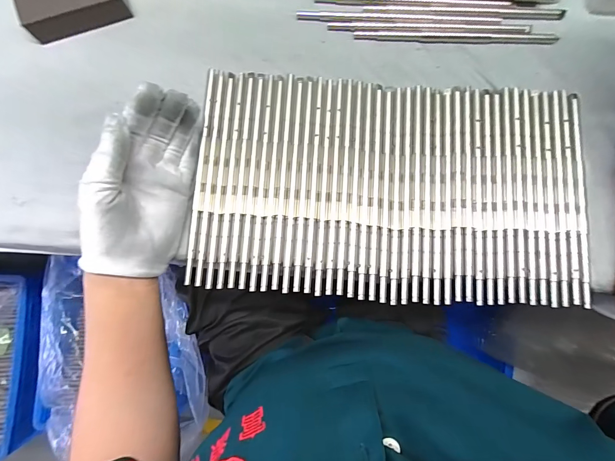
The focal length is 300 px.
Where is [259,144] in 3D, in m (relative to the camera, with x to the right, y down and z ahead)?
(-0.047, -0.084, 0.292)

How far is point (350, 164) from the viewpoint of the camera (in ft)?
0.956

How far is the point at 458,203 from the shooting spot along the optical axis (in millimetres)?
288

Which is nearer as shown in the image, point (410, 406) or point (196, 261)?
point (410, 406)

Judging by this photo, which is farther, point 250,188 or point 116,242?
point 250,188

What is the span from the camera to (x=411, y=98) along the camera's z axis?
0.995ft

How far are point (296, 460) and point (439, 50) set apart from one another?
38.3cm

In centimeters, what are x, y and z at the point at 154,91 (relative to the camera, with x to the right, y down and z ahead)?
(-11.8, -10.7, 23.0)

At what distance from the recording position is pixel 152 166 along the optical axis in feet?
0.844

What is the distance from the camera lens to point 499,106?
30.4 centimetres

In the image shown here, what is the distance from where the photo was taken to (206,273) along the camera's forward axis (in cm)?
27.5

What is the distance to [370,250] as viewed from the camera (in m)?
0.281

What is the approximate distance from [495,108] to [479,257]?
0.154 meters

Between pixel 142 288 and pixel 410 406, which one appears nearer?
pixel 410 406

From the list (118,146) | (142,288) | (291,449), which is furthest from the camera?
(142,288)

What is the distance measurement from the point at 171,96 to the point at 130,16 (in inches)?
6.08

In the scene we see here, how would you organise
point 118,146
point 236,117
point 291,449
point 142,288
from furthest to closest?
1. point 236,117
2. point 142,288
3. point 118,146
4. point 291,449

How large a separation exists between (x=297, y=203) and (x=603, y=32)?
37.6 centimetres

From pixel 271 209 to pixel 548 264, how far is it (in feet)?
0.877

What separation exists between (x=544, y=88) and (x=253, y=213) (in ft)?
1.065

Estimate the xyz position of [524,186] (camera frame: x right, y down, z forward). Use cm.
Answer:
(21.3, -4.3, 29.3)

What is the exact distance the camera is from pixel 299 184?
0.944 feet

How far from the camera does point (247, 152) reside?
0.954ft
